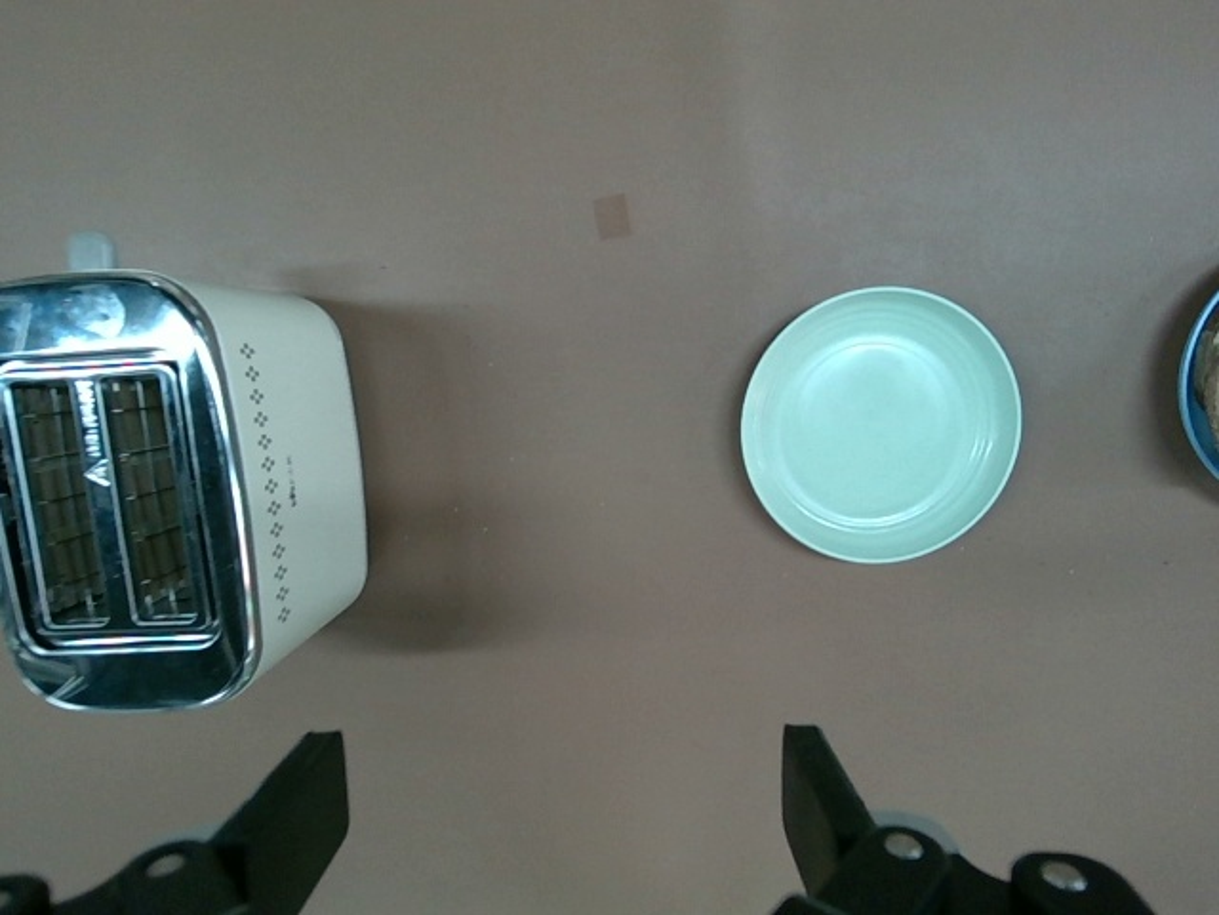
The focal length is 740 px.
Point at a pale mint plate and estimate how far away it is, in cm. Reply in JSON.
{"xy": [882, 401], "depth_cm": 54.3}
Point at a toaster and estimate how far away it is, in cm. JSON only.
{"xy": [183, 538], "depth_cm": 40.6}
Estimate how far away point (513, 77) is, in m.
0.53
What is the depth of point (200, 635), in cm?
41.3
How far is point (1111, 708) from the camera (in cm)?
57.4
